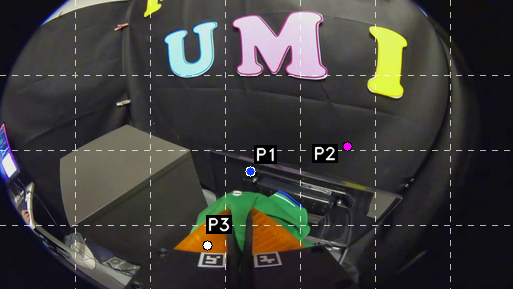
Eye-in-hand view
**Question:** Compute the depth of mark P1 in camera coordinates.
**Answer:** Around 12.7 inches.

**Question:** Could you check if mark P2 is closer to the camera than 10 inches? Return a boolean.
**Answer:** false

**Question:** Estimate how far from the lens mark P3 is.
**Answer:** Roughly 3.2 inches.

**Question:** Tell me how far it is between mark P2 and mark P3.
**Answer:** About 27.1 inches apart.

